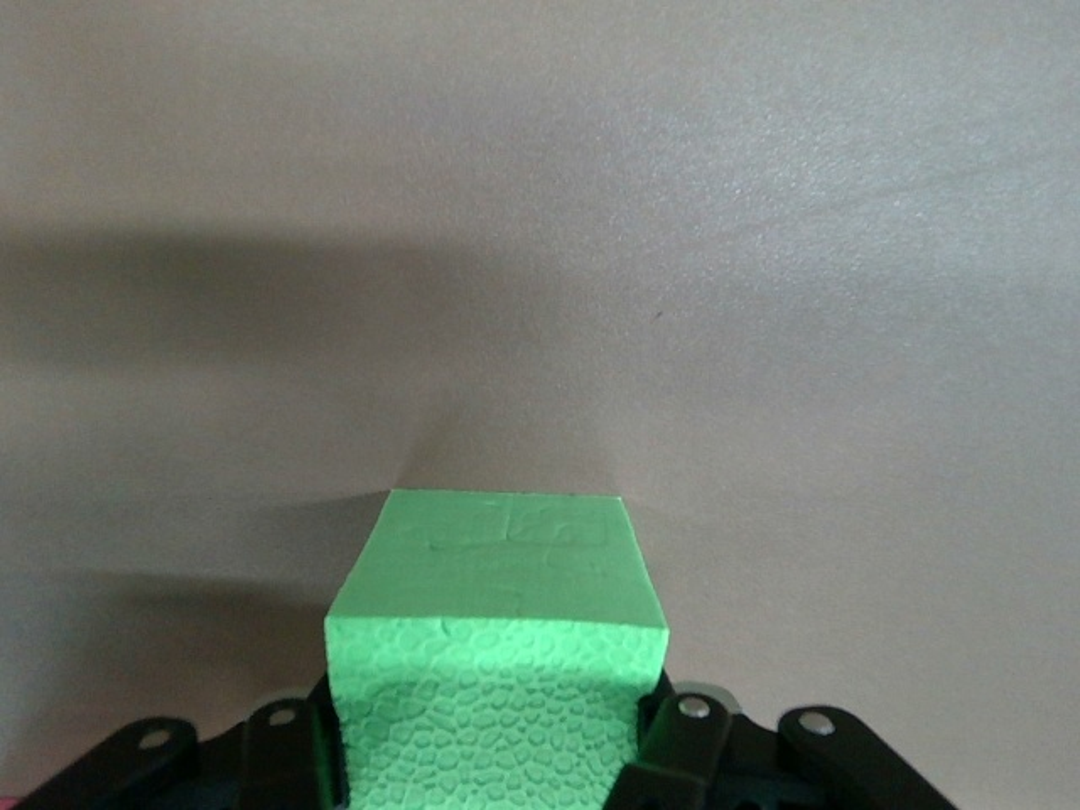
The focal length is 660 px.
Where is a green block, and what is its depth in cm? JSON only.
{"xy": [496, 628], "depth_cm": 11.3}
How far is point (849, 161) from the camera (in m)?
0.153
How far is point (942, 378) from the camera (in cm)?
16.6
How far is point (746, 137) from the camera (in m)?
0.151
